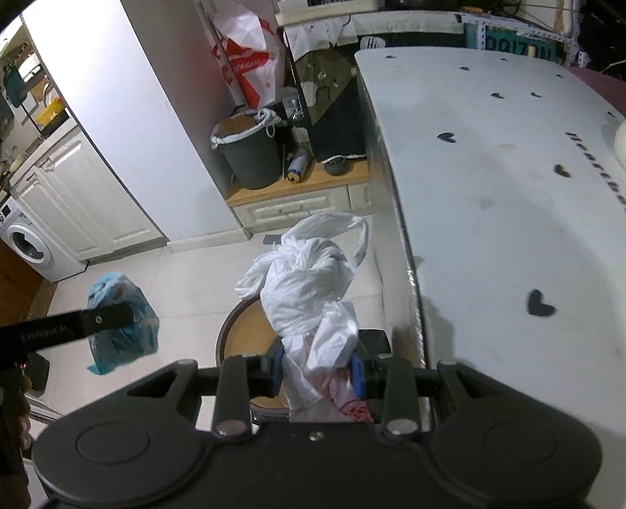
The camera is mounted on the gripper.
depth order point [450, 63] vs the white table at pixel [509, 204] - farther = point [450, 63]
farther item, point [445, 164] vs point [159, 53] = point [159, 53]
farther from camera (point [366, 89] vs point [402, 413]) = point [366, 89]
